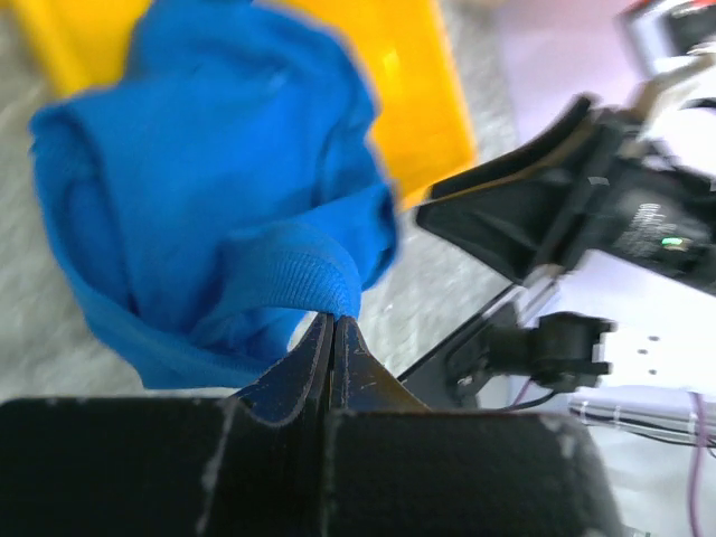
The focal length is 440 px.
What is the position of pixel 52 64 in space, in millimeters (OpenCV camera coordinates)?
(-143, -97, 203)

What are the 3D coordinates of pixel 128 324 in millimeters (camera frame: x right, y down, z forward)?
(-104, 24, 197)

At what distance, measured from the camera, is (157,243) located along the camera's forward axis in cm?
23.8

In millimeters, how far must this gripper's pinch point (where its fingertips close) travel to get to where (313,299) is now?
12

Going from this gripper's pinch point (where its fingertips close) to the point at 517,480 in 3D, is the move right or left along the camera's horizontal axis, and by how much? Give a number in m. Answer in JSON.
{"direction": "right", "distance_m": 0.017}

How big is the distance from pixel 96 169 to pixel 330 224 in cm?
13.7

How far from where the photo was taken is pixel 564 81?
2.236 feet

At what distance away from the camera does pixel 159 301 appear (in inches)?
9.24

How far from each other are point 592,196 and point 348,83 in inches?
8.24

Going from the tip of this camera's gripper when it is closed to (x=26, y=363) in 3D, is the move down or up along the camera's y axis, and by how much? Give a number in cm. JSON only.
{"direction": "down", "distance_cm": 3.2}

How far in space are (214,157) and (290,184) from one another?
6.4 centimetres

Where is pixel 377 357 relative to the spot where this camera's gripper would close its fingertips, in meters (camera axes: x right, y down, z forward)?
(0.027, 0.069, 0.291)

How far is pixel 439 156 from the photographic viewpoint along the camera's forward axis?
1.641 feet

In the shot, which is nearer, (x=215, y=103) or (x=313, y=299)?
(x=313, y=299)

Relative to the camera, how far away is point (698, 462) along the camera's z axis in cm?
76.9

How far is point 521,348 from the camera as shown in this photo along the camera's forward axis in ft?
1.762

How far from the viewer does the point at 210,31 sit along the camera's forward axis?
0.279 metres

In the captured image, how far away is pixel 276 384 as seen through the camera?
0.282 ft

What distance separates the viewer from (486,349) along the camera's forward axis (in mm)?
570

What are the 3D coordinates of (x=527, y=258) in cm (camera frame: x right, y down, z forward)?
(10.1, -0.7, 25.8)

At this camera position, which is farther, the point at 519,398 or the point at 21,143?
the point at 519,398

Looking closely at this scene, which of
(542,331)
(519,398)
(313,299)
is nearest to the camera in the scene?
(313,299)

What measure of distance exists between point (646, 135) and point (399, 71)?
32.5 centimetres

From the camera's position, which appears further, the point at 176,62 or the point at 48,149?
the point at 176,62

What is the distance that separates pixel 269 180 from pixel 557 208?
188mm

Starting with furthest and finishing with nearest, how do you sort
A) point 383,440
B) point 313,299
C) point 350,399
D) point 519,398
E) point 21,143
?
point 519,398 → point 21,143 → point 313,299 → point 350,399 → point 383,440

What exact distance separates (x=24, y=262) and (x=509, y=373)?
1.689 ft
